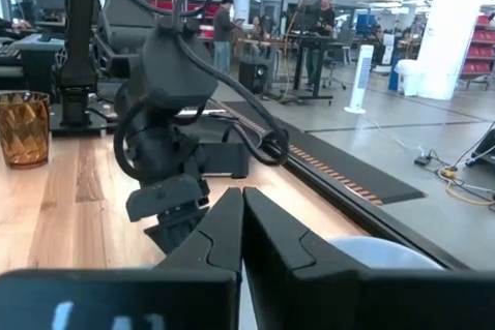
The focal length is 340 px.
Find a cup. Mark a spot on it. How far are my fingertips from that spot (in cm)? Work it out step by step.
Where the fingertips would meet: pixel (240, 203), depth ≈ 10.9 cm
Cup: pixel (20, 108), depth ≈ 50.7 cm
Ahead = object depth - fingertip depth = 50.7 - 10.9 = 39.8 cm
Right of the fingertips ≈ -29.8 cm
Down from the fingertips ≈ -7.7 cm
Straight-line distance = sqrt(ahead^2 + right^2 + down^2) = sqrt(39.8^2 + (-29.8)^2 + (-7.7)^2) = 50.3 cm
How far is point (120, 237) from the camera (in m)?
0.393
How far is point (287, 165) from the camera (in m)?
0.617
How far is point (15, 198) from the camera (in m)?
0.464
